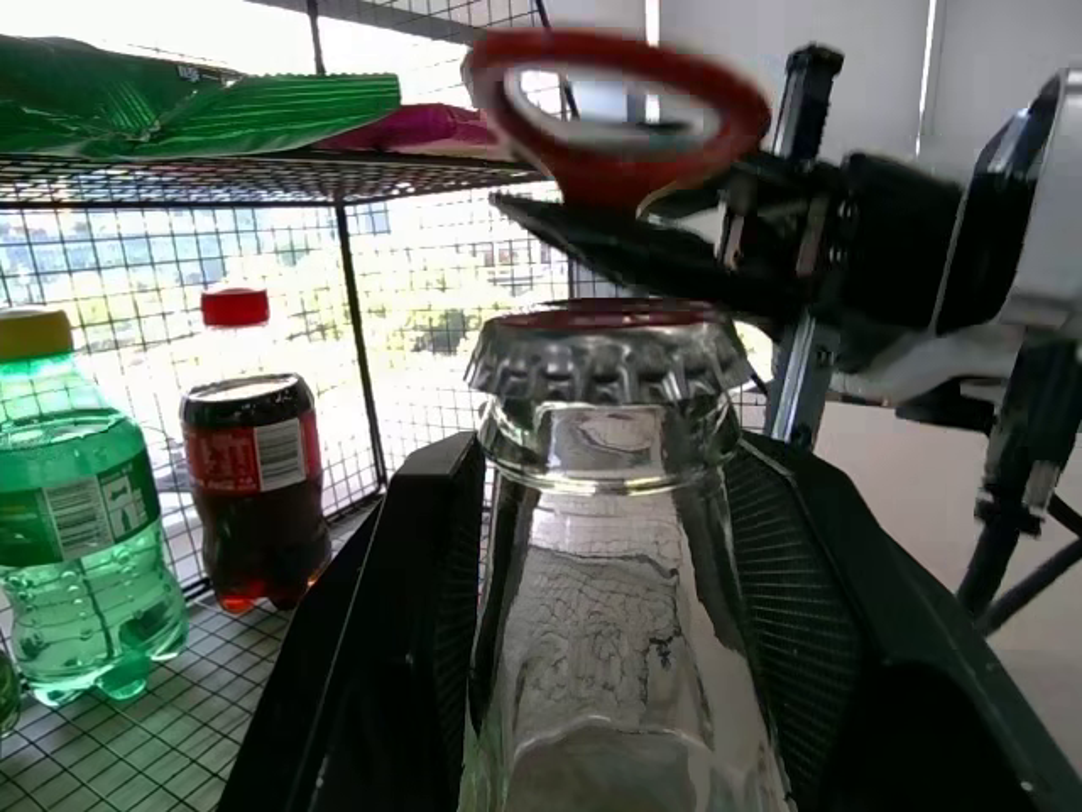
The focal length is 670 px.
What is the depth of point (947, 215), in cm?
14.2
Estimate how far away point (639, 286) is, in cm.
14.9
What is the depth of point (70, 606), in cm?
26.4
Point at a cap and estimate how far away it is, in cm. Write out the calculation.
Location: (584, 351)
Edges: (475, 351), (739, 351)
Span in pixels = 739 − 475 = 264 px
True span ≈ 3.0 cm
Depth = focal length × true span / span in pixels = 670 × 3.0 / 264 = 7.6 cm
